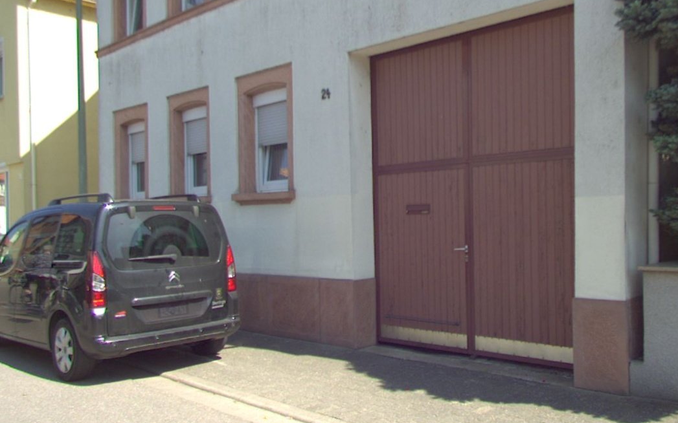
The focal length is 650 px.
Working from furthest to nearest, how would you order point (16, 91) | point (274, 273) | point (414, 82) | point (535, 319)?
point (16, 91) > point (274, 273) > point (414, 82) > point (535, 319)

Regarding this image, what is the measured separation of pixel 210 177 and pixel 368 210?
12.5 ft

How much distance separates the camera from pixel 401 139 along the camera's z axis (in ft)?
24.5

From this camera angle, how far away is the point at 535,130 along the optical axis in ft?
20.5

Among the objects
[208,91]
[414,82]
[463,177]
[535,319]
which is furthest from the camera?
[208,91]

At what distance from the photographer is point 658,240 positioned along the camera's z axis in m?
5.47

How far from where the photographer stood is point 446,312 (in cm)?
696

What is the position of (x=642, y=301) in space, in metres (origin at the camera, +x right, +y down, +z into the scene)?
(2.59, 0.75, 5.35)

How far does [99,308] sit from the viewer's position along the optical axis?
6.18 meters

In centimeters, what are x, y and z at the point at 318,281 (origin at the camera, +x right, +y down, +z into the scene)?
(-24, 83, 790)

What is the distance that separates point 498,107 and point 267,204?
347 cm

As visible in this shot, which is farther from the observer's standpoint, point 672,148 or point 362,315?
point 362,315

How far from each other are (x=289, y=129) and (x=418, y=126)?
2089mm

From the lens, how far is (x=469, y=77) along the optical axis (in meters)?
6.78

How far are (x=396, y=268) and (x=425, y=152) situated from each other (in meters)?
1.35

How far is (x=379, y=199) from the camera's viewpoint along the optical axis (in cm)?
769

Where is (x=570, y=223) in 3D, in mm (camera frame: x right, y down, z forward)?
(2184, 112, 5956)

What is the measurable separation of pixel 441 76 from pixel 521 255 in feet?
6.92

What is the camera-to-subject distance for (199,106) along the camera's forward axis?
10083 millimetres

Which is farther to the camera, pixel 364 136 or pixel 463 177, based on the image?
pixel 364 136

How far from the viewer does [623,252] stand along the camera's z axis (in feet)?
17.2

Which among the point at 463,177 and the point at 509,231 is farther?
the point at 463,177

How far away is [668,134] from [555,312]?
1871 mm
